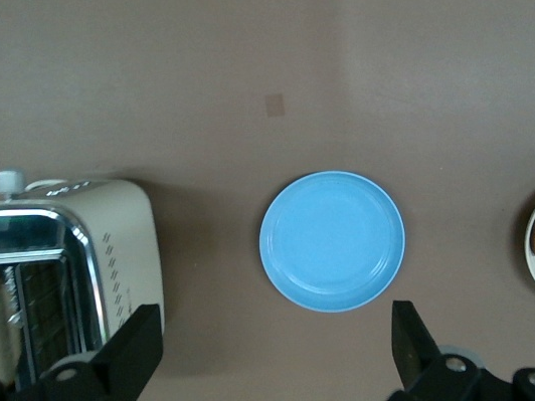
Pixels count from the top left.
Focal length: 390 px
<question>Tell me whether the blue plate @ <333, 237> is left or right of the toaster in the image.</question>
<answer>Right</answer>
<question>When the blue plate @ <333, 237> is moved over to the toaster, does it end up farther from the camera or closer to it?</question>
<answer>Closer</answer>
